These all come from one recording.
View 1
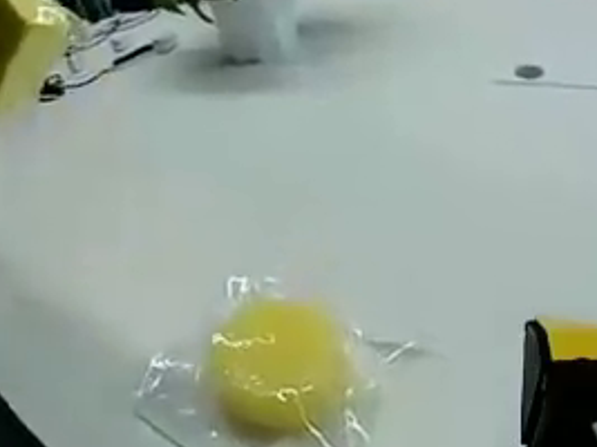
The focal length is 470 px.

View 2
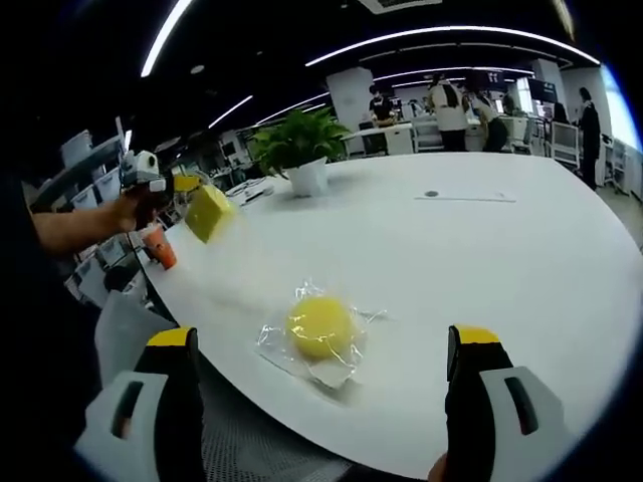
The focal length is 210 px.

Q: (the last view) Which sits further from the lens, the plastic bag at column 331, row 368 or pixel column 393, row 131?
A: Pixel column 393, row 131, I'd say.
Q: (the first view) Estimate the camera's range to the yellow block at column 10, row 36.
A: About 25.0 centimeters from the camera.
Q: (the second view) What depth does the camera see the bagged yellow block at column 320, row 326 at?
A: Approximately 23.0 centimeters.
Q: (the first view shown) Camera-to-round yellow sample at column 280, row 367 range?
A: 25.1 centimeters, roughly.
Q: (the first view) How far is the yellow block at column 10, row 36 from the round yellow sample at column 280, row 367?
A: That's roughly 26.8 centimeters.
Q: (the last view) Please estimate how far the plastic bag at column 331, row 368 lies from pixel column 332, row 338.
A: My estimate is 3.6 centimeters.
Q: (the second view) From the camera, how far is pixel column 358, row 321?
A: Maybe 26.8 centimeters.
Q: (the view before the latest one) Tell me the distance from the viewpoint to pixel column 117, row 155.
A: I'd say 60.9 centimeters.
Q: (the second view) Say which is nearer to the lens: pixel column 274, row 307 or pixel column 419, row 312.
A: Going with pixel column 419, row 312.
